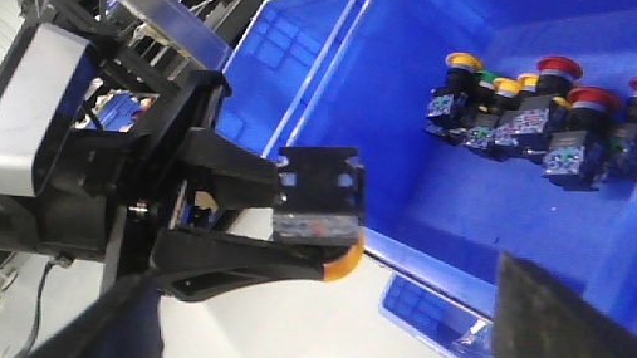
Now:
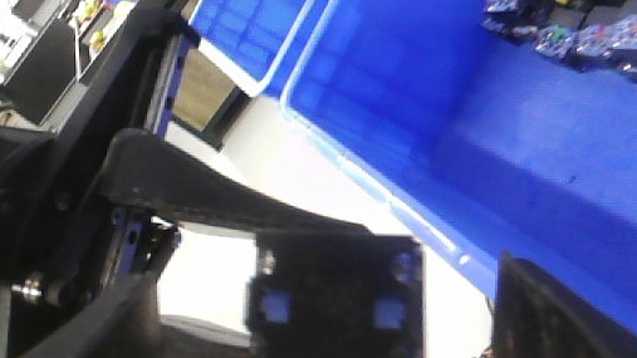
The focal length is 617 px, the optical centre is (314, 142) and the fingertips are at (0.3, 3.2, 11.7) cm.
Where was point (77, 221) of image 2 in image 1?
[160, 181]
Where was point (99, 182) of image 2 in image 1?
[177, 157]
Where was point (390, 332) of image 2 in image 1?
[345, 187]
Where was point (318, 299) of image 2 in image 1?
[310, 175]
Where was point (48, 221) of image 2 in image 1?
[146, 178]
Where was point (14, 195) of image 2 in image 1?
[133, 155]
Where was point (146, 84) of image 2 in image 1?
[199, 113]
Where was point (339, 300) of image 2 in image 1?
[320, 176]
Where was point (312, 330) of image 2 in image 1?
[307, 188]
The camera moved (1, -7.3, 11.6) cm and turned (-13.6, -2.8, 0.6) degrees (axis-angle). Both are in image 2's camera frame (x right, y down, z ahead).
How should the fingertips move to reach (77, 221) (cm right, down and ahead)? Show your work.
In image 1: (160, 181)
Lens distortion: small
Corrected for the turn = (160, 181) rotated by (13.6, 2.8, -0.6) degrees = (190, 35)
Shift in y = 35 - 221 = -186 px
Pixels from centre = 35 - 142 = -107 px
Depth = (focal length * move down - pixels from centre * move ahead) / shift = (617 * (-7.3) - (-107) * 11.6) / (-186) = (-4504.1 - (-1241.2)) / (-186) = -3262.9 / (-186) = 17.5 cm
Right of the camera = (x - centre x) * depth / focal length = (77 - 314) * 17.5 / 617 = -6.7 cm
Down from the camera = (y - centre y) * depth / focal length = (221 - 142) * 17.5 / 617 = 2.2 cm
From the fingertips = (right, down, depth) - fingertips = (-6.7, 2.2, 17.5) - (0.3, 3.2, 11.7) = (-7.0, -1.0, 5.8) cm
Between the fingers? no
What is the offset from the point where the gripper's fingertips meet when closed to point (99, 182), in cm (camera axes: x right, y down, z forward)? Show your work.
In image 1: (177, 157)
Lens distortion: small
Corrected for the turn = (177, 157) rotated by (13.6, 2.8, -0.6) degrees = (205, 10)
Shift in y = 10 - 182 = -172 px
Pixels from centre = 10 - 142 = -132 px
Depth = (focal length * move down - pixels from centre * move ahead) / shift = (617 * (-7.3) - (-132) * 11.6) / (-172) = (-4504.1 - (-1531.2)) / (-172) = -2972.9 / (-172) = 17.3 cm
Right of the camera = (x - centre x) * depth / focal length = (99 - 314) * 17.3 / 617 = -6.0 cm
Down from the camera = (y - centre y) * depth / focal length = (182 - 142) * 17.3 / 617 = 1.1 cm
From the fingertips = (right, down, depth) - fingertips = (-6.0, 1.1, 17.3) - (0.3, 3.2, 11.7) = (-6.3, -2.1, 5.6) cm
Between the fingers? no
